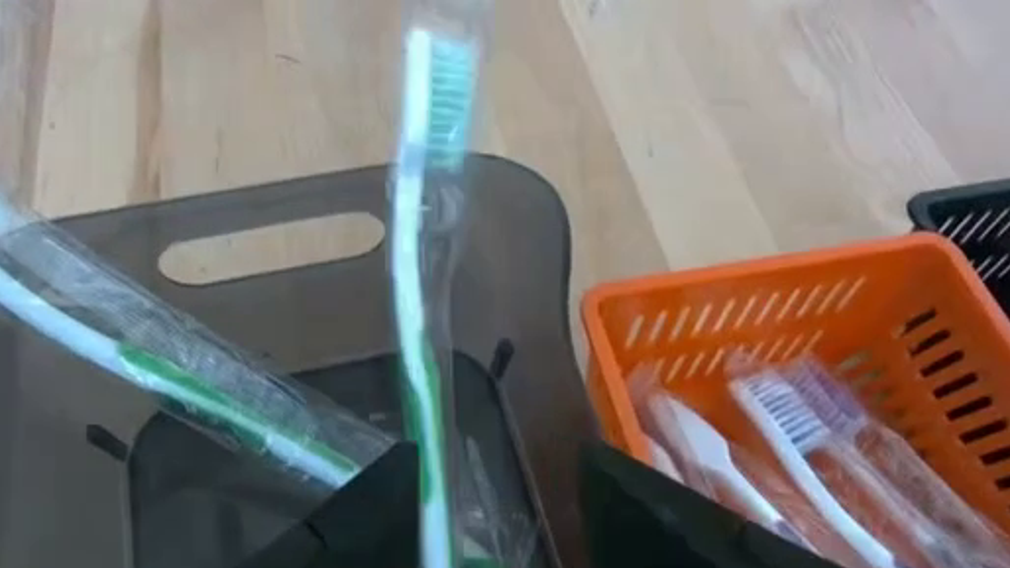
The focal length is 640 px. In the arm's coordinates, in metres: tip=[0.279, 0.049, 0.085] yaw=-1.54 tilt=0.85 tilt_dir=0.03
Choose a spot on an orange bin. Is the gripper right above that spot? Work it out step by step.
Orange bin: at (879, 305)
Where the gripper would land: (471, 562)
Offset right in the picture ≈ 0.125 m
Offset up in the picture ≈ 0.070 m
Picture right, in the arm's axes = (cos(yaw), sin(yaw)) = (cos(-1.54), sin(-1.54)) = (0.031, -1.000)
Picture up, in the arm's axes = (-sin(yaw), cos(yaw)) = (1.000, 0.031)
Move = offset right * picture right + offset up * picture up = 0.125 * (0.031, -1.000) + 0.070 * (1.000, 0.031) = (0.074, -0.123) m
Goal = tip + move = (0.279, 0.049) + (0.074, -0.123) = (0.353, -0.074) m
Length of the move = sqrt(0.074^2 + (-0.123)^2) = 0.144 m
Lined up (within 0.02 m)? 0.144 >= 0.02, so no
